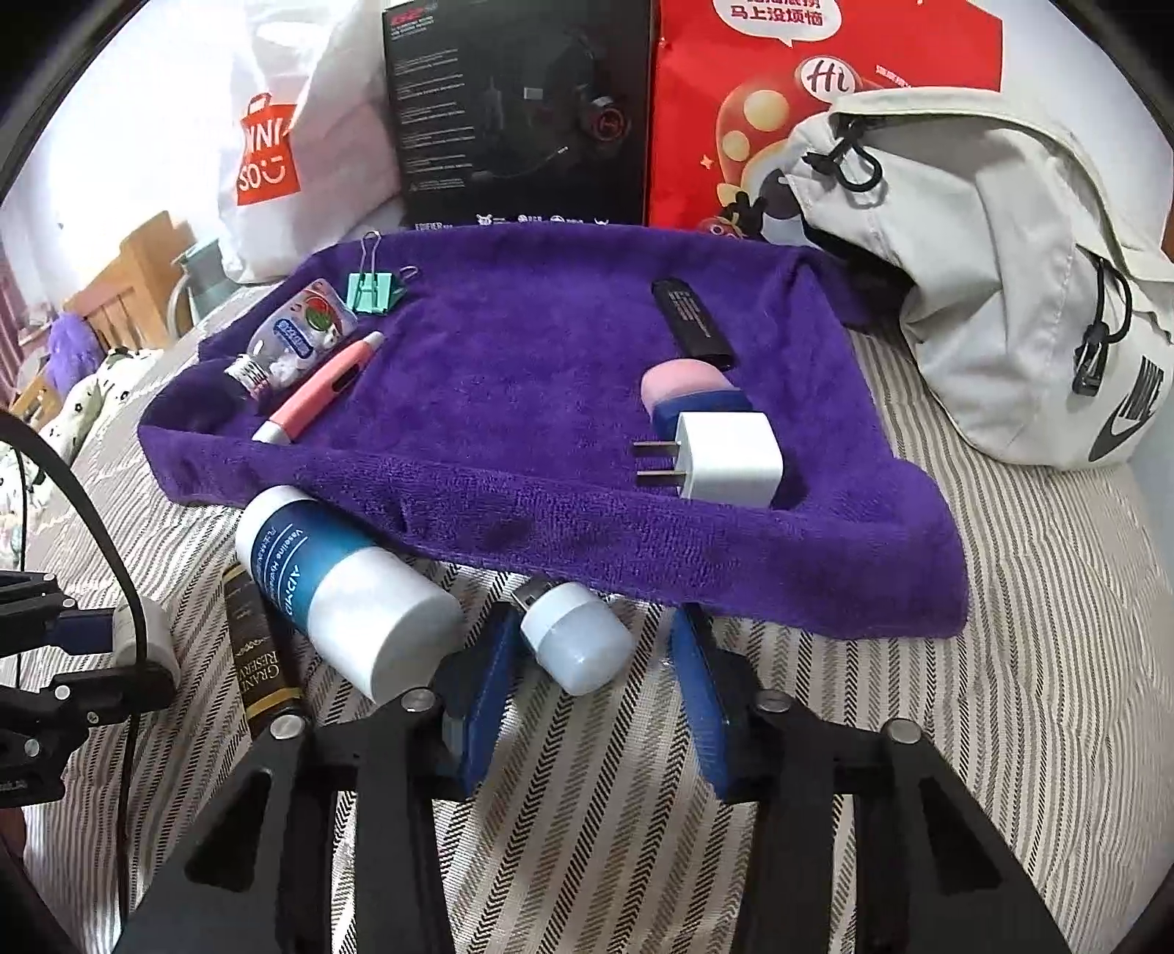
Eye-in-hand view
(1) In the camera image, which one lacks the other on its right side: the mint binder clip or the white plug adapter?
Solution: the white plug adapter
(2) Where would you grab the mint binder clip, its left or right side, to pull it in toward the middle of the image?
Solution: right
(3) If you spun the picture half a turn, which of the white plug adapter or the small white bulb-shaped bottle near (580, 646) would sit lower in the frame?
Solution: the white plug adapter
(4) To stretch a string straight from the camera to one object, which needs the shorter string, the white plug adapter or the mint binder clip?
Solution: the white plug adapter
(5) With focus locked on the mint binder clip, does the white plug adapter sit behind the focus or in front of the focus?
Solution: in front of the focus
